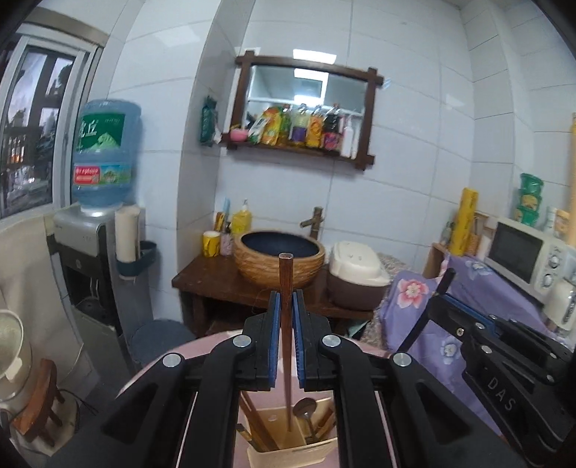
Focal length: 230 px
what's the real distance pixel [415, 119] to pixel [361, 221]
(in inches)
About 26.2 inches.
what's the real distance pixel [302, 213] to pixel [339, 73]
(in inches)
About 30.7 inches.
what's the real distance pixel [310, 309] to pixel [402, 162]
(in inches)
About 35.1 inches.
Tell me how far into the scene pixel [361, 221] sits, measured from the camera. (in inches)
About 45.8 inches.
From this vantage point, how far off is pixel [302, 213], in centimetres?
About 116.7 centimetres.
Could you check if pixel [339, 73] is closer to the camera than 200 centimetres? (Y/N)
Y.
